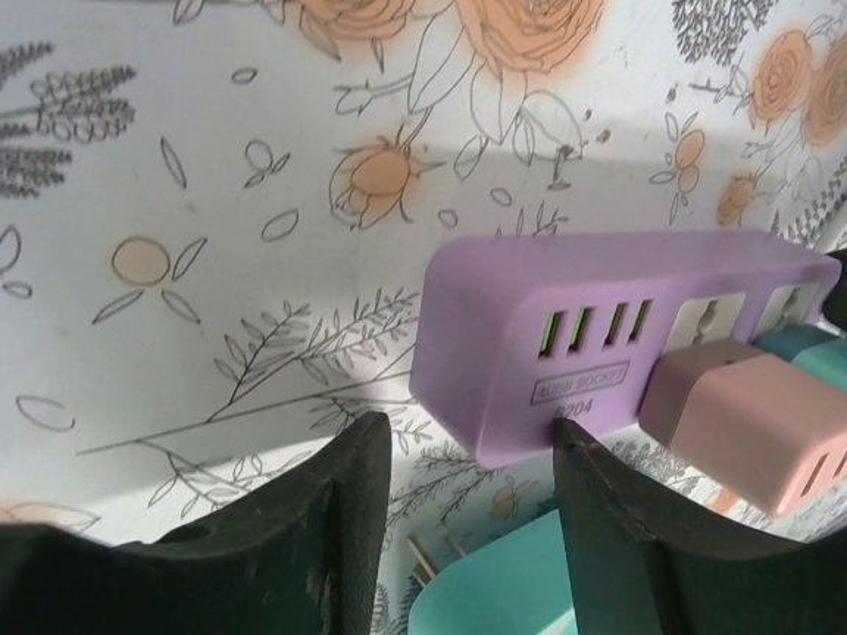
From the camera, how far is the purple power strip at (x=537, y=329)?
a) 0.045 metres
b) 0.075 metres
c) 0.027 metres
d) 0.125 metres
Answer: d) 0.125 metres
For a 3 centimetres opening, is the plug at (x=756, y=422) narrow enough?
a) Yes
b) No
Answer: b) No
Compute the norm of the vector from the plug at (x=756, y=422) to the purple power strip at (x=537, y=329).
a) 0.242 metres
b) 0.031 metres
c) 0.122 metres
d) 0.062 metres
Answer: d) 0.062 metres
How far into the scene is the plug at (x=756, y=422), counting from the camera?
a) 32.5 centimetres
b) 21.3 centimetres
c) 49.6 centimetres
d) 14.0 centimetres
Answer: d) 14.0 centimetres
